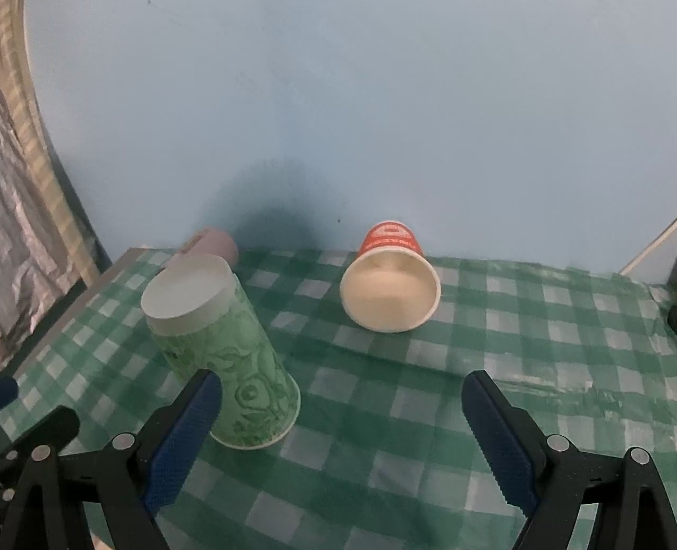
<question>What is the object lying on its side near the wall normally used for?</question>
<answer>It is normally used for holding drinks.</answer>
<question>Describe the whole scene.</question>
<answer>A robot's two-fingered gripper reaches over a table with a green and white checked cover. A green patterned cup with a white rim stands upside down on the left, with a pinkish object behind it, and a red paper cup lies on its side with its open end facing the camera. A plain pale blue wall is behind the table, and shiny silvery material hangs at the left edge.</answer>
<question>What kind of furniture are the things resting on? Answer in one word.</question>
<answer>Table</answer>
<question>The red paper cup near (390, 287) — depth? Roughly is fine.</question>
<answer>Approx. 331 millimeters</answer>
